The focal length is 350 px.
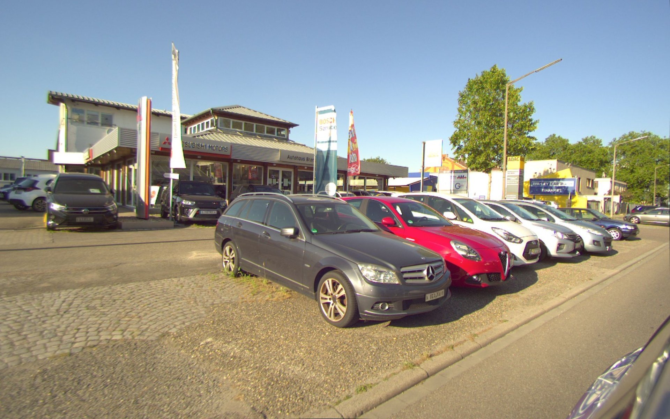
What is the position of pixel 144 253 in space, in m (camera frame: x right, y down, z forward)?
(-3.97, 0.99, 7.40)

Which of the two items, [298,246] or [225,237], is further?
[225,237]

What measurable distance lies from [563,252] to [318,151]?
1053 centimetres

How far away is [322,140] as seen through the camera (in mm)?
16058

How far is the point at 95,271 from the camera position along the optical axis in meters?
5.74

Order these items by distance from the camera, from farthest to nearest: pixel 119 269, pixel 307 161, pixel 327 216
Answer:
pixel 307 161
pixel 119 269
pixel 327 216

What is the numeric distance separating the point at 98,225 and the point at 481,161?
112 ft

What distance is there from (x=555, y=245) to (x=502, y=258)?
422 centimetres

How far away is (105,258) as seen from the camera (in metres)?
6.70

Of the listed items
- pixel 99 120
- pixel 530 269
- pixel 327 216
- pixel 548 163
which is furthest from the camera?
pixel 548 163

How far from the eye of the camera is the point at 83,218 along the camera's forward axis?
9878 millimetres

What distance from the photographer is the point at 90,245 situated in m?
7.84

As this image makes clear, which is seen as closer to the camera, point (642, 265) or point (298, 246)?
point (298, 246)

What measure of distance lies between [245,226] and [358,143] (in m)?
11.8

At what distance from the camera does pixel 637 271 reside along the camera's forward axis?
26.4 feet

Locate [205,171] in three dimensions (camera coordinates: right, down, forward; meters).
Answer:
(-12.22, -3.18, 33.76)

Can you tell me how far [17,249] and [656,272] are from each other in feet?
46.3

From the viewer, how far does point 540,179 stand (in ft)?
166

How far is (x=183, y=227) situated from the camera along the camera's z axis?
12054 millimetres

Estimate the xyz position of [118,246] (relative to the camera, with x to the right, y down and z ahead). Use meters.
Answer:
(-4.90, 0.91, 8.01)

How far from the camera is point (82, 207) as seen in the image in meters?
9.98

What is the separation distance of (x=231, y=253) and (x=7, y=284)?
9.99 ft

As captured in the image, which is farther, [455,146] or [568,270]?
[455,146]
